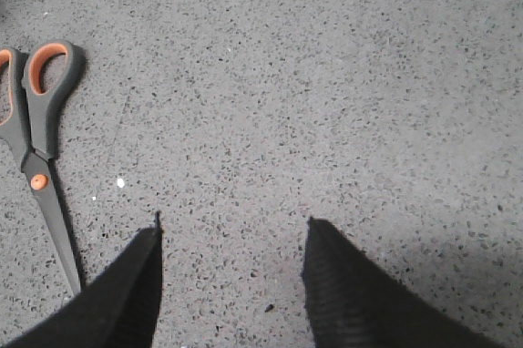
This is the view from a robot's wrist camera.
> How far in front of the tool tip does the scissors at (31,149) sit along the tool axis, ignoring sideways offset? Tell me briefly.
Close to 6.6 inches.
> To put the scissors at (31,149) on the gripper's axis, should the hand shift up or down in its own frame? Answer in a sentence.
The gripper should go down.
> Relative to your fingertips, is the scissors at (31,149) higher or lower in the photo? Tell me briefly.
In the photo, the scissors at (31,149) appears higher than the fingertips.
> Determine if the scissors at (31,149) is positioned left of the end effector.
Yes
